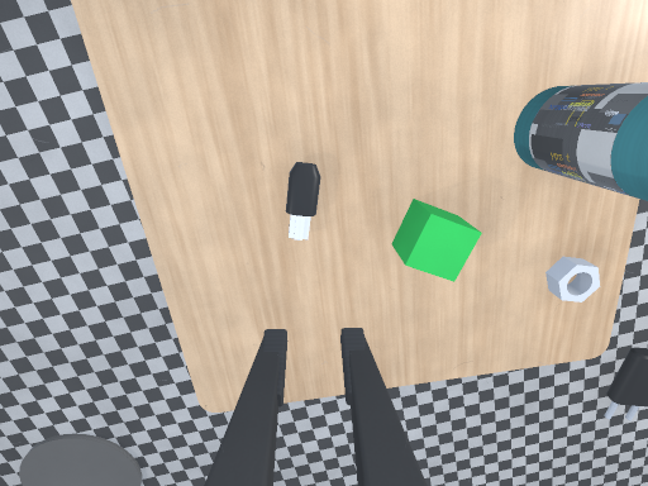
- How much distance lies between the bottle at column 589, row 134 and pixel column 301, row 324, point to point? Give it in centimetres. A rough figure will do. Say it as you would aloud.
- nineteen centimetres
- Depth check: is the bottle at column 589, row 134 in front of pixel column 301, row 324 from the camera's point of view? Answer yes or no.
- yes
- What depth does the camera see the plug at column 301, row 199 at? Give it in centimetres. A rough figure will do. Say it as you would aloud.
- twenty centimetres
